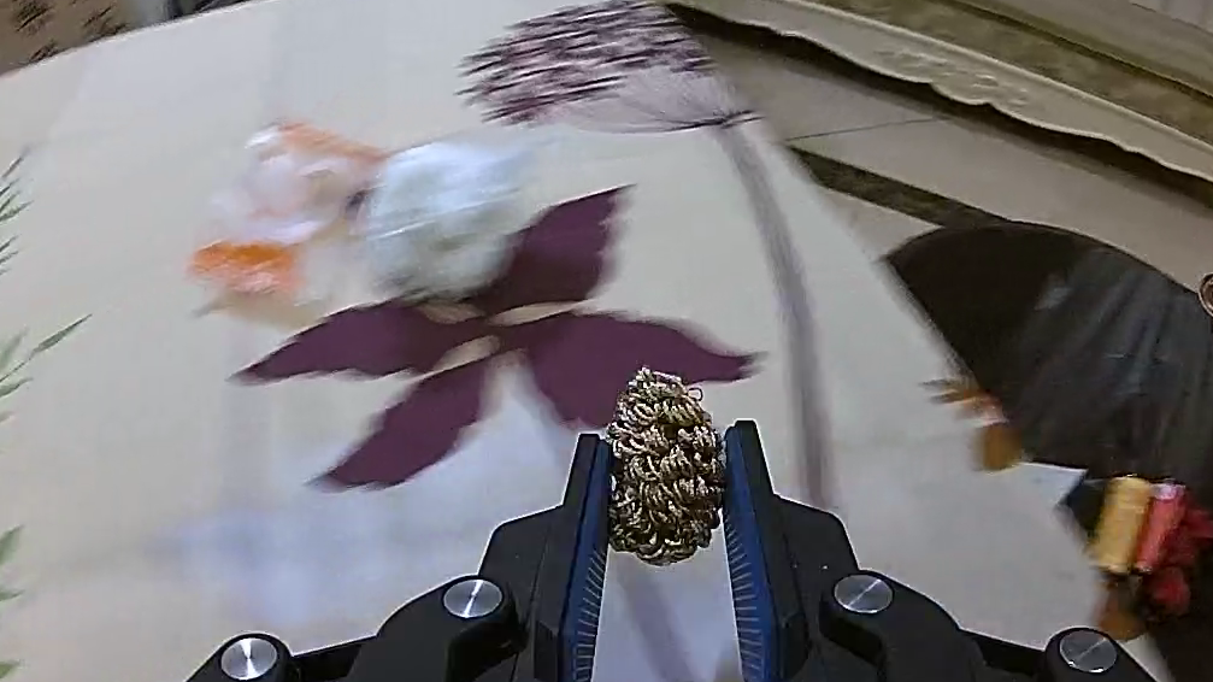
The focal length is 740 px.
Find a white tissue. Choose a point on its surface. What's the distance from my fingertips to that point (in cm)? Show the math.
Where the fingertips would meet: at (663, 466), depth ≈ 13.1 cm
White tissue: at (445, 211), depth ≈ 18.5 cm
Ahead = object depth - fingertip depth = 18.5 - 13.1 = 5.4 cm
Right of the fingertips ≈ -5.6 cm
Down from the fingertips ≈ -5.1 cm
Straight-line distance = √(ahead² + right² + down²) = √(5.4² + (-5.6)² + (-5.1)²) = 9.3 cm
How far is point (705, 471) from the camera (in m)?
0.114
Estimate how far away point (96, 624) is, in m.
0.120
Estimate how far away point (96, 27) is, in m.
0.766
